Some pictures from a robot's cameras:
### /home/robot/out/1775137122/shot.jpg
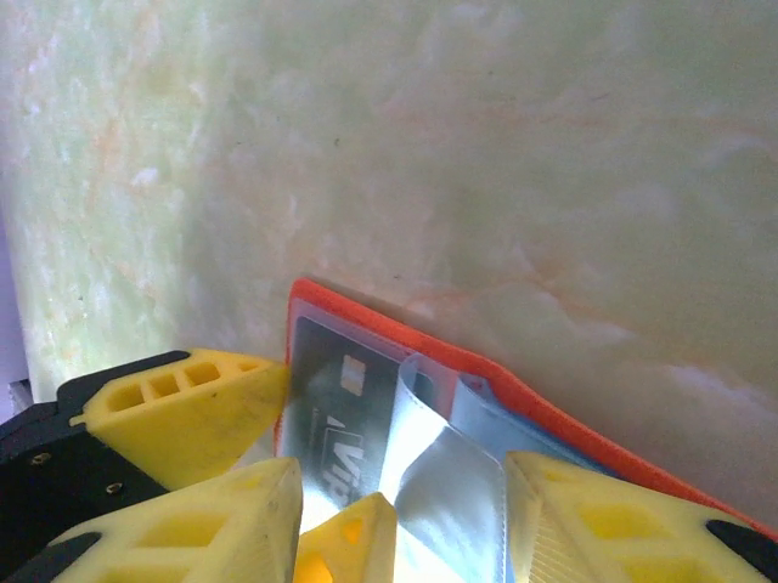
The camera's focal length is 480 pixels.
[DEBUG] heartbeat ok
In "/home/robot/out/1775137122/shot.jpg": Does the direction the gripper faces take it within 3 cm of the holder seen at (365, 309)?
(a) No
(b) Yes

(b) Yes

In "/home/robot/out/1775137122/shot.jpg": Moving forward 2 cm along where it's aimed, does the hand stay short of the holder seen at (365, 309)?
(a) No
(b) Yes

(b) Yes

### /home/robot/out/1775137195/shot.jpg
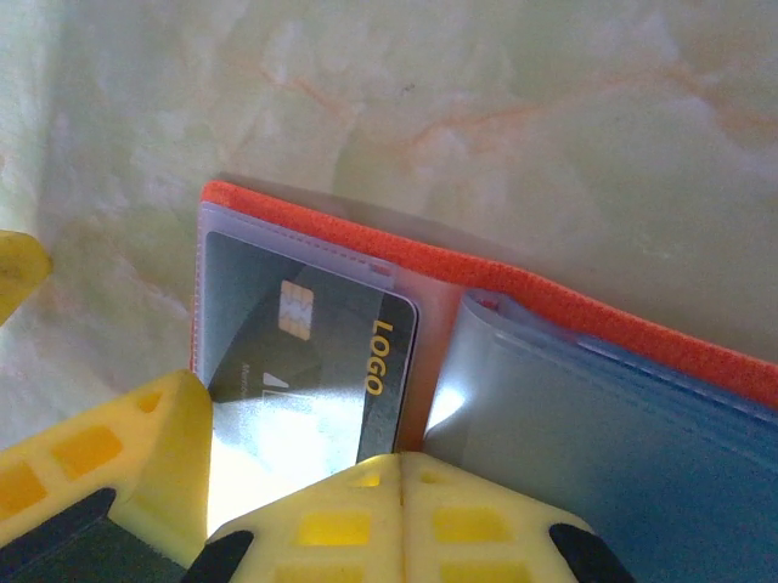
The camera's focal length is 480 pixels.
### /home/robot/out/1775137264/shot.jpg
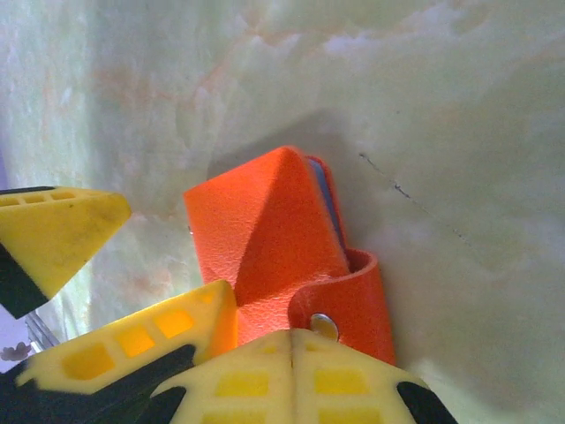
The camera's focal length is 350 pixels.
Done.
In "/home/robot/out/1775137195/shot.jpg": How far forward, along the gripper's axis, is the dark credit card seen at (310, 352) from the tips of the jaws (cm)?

1.7 cm

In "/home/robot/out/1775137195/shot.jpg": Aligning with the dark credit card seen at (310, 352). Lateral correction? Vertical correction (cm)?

left by 1.9 cm / up by 1.8 cm

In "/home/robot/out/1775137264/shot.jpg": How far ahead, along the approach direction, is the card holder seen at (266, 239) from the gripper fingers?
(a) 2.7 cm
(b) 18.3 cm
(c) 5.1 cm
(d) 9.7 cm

(a) 2.7 cm

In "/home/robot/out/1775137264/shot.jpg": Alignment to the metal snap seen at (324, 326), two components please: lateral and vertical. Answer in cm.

right by 0.9 cm / up by 0.5 cm

